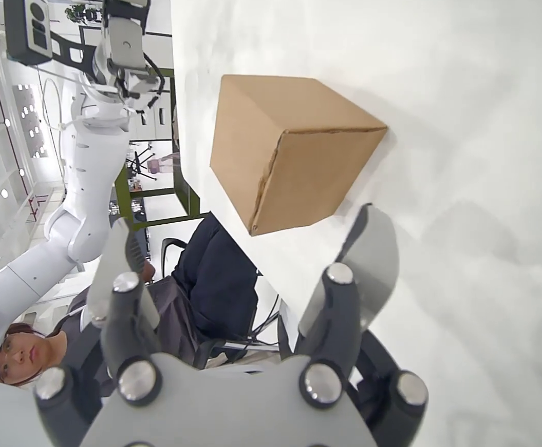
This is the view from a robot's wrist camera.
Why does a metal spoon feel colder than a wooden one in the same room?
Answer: Metal conducts heat away from your hand faster than wood does.
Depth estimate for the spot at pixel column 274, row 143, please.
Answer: 0.125 metres
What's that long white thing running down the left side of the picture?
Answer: It's a white robot arm.
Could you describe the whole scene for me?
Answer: The view is turned sideways and looks past a grey and black gripper at a plain cardboard box on a white tabletop. On the left are a white robot arm, a dark chair and a person whose face shows near the lower corner. Behind them is a bright indoor room with a green-framed structure and other equipment.
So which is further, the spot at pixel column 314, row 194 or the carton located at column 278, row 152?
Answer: The spot at pixel column 314, row 194
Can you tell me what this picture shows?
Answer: A gripper's fingers reach toward a brown cardboard box on a white surface, with a robot arm and a seated person off to the left.
